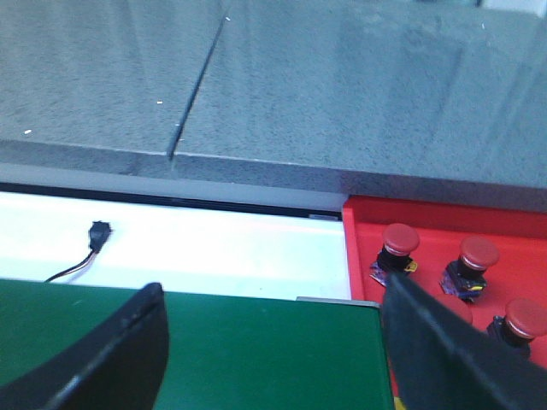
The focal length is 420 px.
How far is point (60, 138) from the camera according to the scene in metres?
0.493

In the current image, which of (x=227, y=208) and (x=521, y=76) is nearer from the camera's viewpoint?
(x=227, y=208)

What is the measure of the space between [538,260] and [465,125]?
194 mm

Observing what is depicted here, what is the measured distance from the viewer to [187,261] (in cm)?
49.3

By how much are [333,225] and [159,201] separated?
234 millimetres

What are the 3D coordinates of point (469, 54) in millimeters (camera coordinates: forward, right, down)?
(761, 356, -253)

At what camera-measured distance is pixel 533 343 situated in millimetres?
441

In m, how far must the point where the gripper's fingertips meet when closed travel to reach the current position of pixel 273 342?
0.252

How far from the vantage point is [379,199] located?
525mm

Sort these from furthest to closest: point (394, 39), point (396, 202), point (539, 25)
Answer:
point (539, 25) > point (394, 39) > point (396, 202)

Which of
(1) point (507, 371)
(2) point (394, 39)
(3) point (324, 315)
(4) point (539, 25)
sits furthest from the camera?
(4) point (539, 25)

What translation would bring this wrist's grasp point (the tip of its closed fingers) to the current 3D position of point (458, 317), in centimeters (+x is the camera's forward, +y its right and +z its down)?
(-3.1, 3.5, -0.7)

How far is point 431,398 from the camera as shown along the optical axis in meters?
0.085

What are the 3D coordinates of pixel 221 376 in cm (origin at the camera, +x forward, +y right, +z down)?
(32.8, -3.8, 14.0)

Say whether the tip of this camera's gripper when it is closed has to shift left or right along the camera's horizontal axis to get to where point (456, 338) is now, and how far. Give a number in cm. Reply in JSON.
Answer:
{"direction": "right", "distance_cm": 3.2}

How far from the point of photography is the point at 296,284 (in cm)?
48.0

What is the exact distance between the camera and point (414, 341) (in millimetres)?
92

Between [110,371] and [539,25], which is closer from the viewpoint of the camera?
[110,371]

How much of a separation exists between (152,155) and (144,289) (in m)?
0.404

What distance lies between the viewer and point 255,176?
503 millimetres

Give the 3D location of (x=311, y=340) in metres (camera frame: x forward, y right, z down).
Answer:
(0.355, 0.034, 0.122)

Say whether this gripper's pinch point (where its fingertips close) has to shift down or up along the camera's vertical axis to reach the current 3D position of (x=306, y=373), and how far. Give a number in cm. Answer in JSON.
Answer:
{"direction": "down", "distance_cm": 10.9}

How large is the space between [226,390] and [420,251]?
31.1cm

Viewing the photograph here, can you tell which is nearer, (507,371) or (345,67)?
(507,371)

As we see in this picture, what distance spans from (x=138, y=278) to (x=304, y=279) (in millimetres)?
188

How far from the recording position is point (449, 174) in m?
0.491

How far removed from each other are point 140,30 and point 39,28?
0.165 metres
